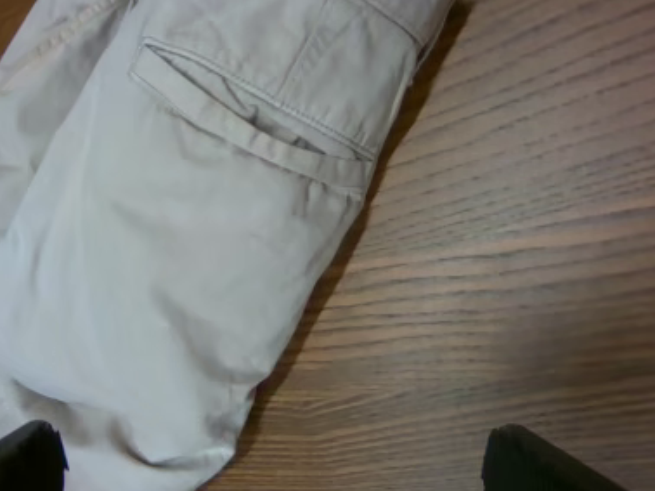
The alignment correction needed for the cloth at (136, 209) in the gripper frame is 6.7 centimetres left and 2.4 centimetres down.
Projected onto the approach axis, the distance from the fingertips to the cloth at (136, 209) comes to 18.1 centimetres.
